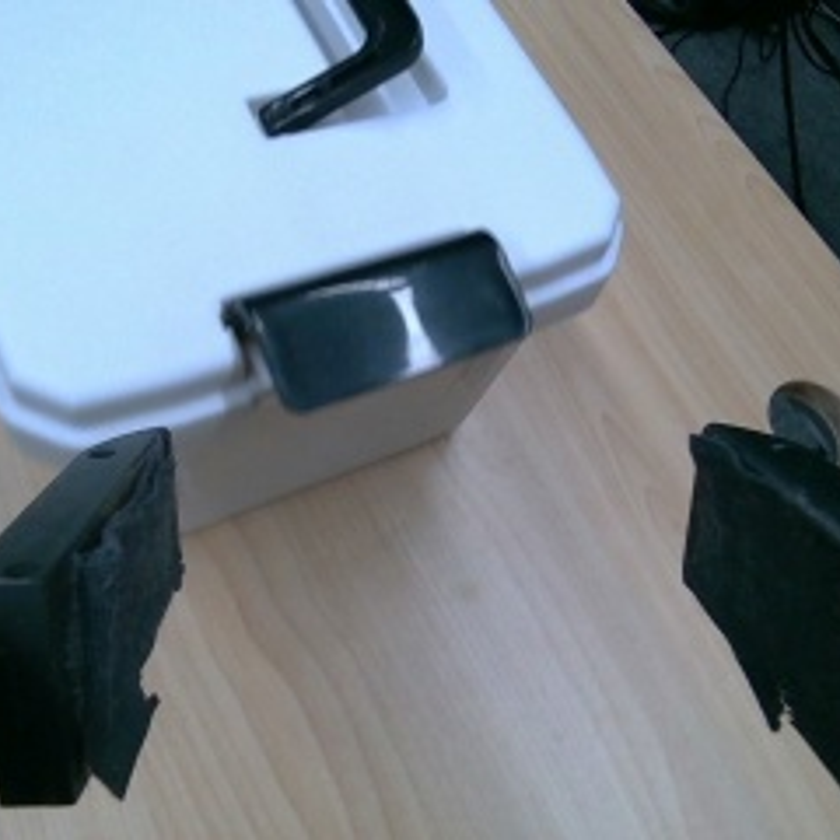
1. If this photo were mirrored by mistake, on which side of the lid would the black clip appear, left or right?
left
2. If the black clip and the lid swapped places, which one would move rightward in the picture, the black clip or the lid?
the lid
